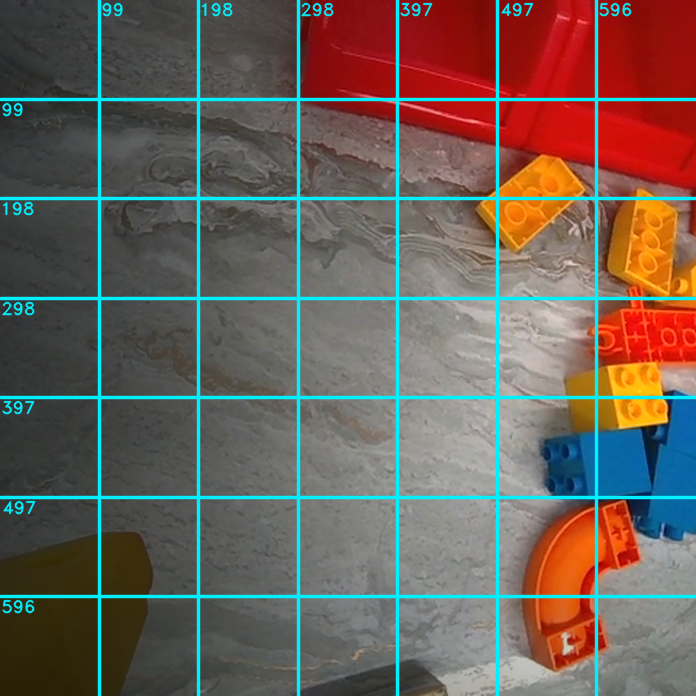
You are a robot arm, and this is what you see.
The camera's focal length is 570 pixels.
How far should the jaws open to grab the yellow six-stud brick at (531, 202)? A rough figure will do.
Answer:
3 centimetres
